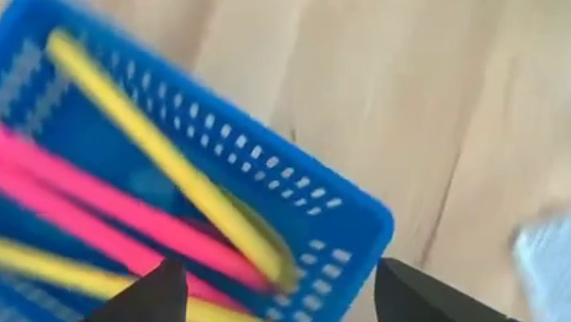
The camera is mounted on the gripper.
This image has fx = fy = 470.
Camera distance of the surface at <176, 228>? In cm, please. 17.9
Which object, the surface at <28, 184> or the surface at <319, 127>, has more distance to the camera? surface at <319, 127>
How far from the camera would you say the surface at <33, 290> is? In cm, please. 17.3
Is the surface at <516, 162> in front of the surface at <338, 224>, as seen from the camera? No.
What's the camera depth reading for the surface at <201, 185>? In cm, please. 18.0
